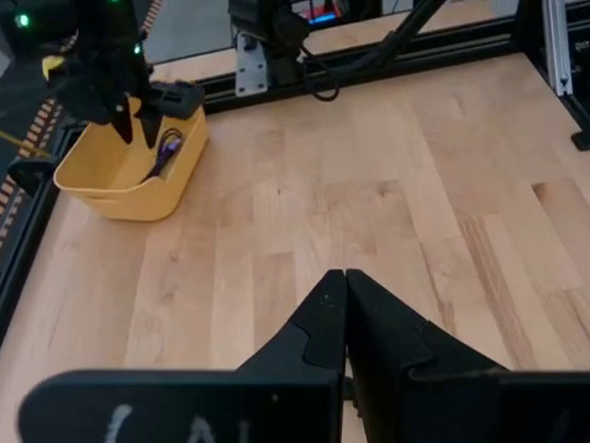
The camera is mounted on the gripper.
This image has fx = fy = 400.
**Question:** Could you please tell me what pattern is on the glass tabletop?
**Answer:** The tabletop is wood, not glass.

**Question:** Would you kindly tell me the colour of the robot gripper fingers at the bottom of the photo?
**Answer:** The gripper fingers are black.

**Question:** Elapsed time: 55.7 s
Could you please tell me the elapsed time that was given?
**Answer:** The elapsed time given was 55.7 s.

**Question:** Determine the axial distance between the fingertips and the bin near (x=120, y=195). (Unit: inches) Tell me briefly.
**Answer:** 13.9 in along the approach axis.

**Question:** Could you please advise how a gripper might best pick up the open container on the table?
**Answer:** Grip its rim gently, keeping it level.

**Question:** need to line the fingers up with the bin near (x=120, y=195), which way, left or right? Tell me briefly.
**Answer:** Left, I think.

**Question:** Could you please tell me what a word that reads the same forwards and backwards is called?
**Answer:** A palindrome.

